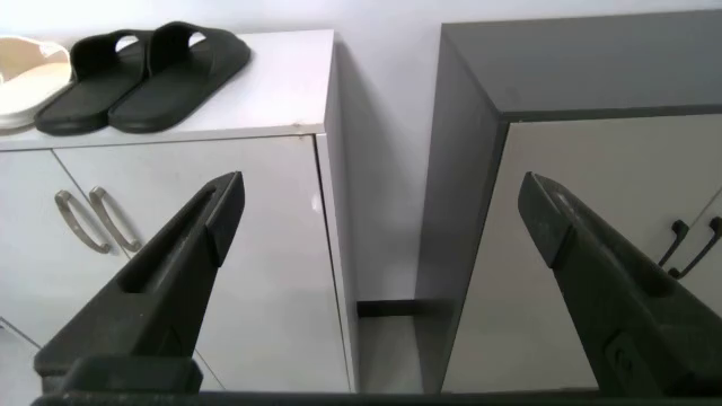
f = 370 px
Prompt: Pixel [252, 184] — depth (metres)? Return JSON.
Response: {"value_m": 0.454}

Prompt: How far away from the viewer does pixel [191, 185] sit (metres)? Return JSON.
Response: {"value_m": 0.452}

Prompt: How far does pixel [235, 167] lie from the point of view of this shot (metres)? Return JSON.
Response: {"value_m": 0.435}

